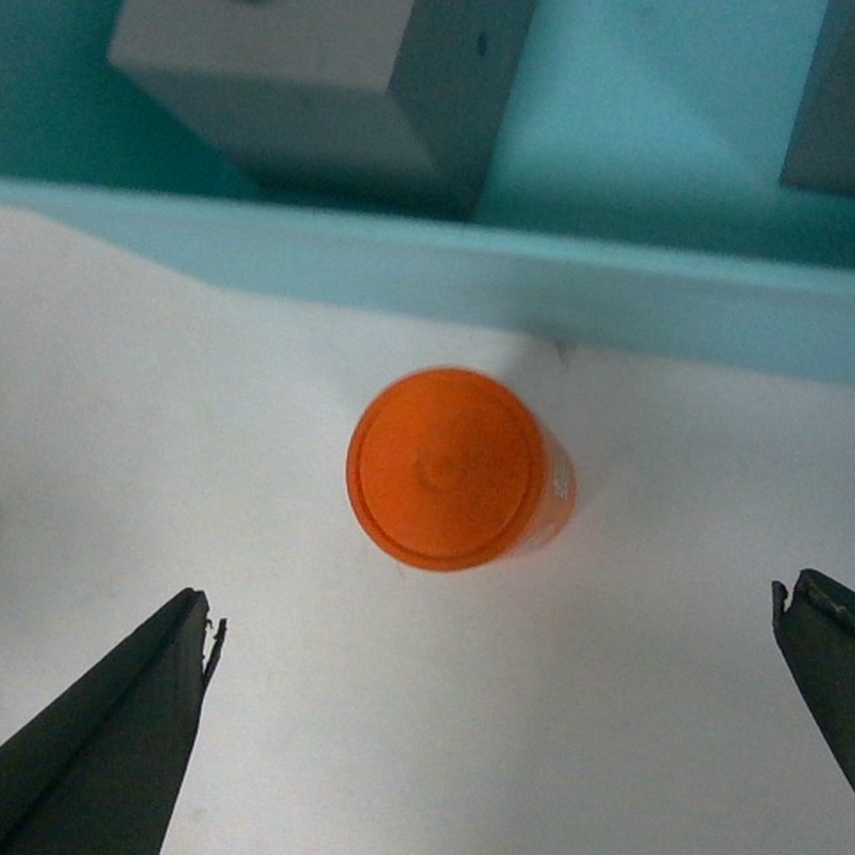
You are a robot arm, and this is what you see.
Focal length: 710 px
Distance from the claw tips to the blue box seen at (635,223) is estimated at 0.172 meters.
Along its own axes, the gripper should go toward the gray square-recess cube seen at (369,98) by 0.018 meters to the left and 0.054 meters up.
